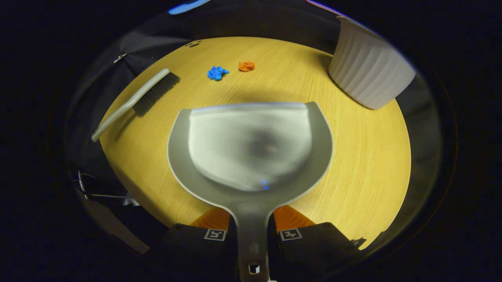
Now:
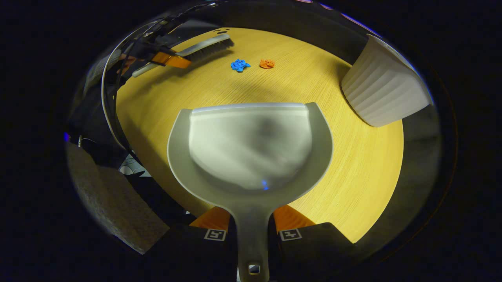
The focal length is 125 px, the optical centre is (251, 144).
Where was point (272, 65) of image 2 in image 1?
[252, 67]
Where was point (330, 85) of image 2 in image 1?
[319, 76]
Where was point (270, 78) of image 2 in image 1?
[253, 80]
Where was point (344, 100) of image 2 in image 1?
[338, 89]
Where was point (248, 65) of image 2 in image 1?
[225, 71]
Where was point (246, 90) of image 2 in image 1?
[230, 97]
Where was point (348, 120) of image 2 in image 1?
[349, 109]
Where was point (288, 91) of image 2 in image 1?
[277, 90]
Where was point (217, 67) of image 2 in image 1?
[193, 79]
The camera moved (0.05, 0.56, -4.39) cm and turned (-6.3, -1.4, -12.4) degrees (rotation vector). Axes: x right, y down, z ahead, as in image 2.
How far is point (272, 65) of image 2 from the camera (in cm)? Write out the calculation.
Same point in image 1: (252, 67)
Lens distortion: too large to triangulate
Depth ≈ 26.2 cm
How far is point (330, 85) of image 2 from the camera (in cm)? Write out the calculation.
Same point in image 1: (319, 76)
Lens distortion: too large to triangulate
Depth ≈ 26.1 cm
